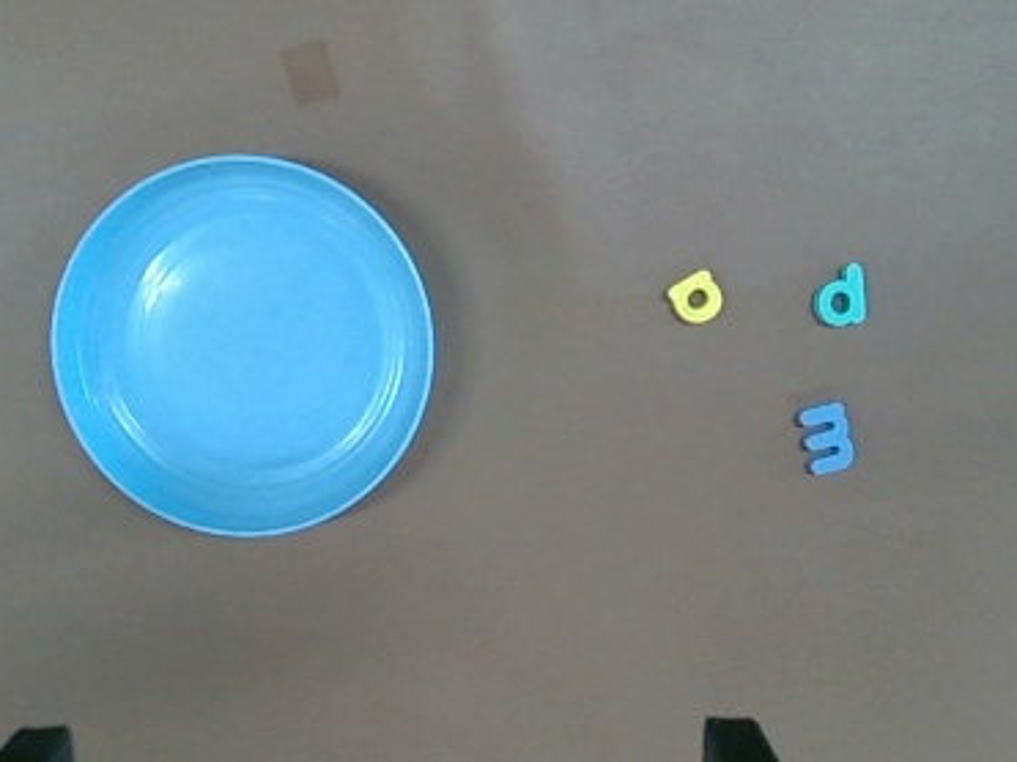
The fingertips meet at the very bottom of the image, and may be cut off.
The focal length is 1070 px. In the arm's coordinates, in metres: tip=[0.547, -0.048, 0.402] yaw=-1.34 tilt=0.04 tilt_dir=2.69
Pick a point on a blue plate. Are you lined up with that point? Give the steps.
Blue plate: at (239, 349)
Where the gripper would land: (460, 368)
Offset right in the image ≈ -0.117 m
Offset up in the image ≈ 0.013 m
Image right, in the arm's axes = (cos(yaw), sin(yaw)) = (cos(-1.34), sin(-1.34)) = (0.229, -0.973)
Image up, in the arm's axes = (-sin(yaw), cos(yaw)) = (0.973, 0.229)
Move = offset right × image right + offset up × image up = -0.117 × (0.229, -0.973) + 0.013 × (0.973, 0.229) = (-0.014, 0.117) m
Target = tip + move = (0.547, -0.048) + (-0.014, 0.117) = (0.533, 0.069) m
Length of the move = √((-0.014)² + 0.117²) = 0.118 m
Lined up (within 0.02 m)? 0.118 ≥ 0.02, so no
